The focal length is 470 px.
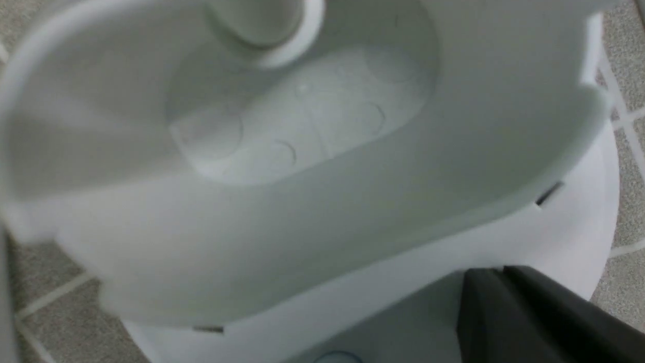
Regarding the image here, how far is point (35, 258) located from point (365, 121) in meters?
0.109

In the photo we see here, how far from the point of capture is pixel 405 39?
0.112 metres

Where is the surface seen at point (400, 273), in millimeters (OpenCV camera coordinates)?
(20, 24, 122)

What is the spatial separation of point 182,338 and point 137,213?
0.186 ft

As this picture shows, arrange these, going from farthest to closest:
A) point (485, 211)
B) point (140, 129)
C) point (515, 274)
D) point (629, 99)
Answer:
1. point (629, 99)
2. point (515, 274)
3. point (140, 129)
4. point (485, 211)

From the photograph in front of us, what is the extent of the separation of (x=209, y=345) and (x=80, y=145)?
7.3 centimetres

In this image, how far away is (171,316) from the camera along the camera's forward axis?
6.5 centimetres

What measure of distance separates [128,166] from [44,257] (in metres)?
0.083

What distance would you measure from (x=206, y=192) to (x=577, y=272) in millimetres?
101

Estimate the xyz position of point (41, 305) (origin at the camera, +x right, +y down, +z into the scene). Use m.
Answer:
(-0.088, 0.039, 0.147)

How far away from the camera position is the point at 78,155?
68mm

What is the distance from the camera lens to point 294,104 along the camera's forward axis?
0.115 metres

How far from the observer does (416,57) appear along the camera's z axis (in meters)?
0.112

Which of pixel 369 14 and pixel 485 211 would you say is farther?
pixel 369 14

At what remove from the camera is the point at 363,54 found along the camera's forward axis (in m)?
0.113

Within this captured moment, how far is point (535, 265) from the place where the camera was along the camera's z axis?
12.5 centimetres

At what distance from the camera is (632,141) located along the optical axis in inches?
5.57

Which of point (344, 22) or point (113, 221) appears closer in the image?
point (113, 221)

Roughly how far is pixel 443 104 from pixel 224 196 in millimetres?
54

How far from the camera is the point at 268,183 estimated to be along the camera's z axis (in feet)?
0.375

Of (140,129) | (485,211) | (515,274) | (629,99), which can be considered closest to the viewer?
(485,211)

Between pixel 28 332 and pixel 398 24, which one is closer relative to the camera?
pixel 398 24

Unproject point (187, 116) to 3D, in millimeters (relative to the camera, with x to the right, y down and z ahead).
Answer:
(-32, -16, 111)
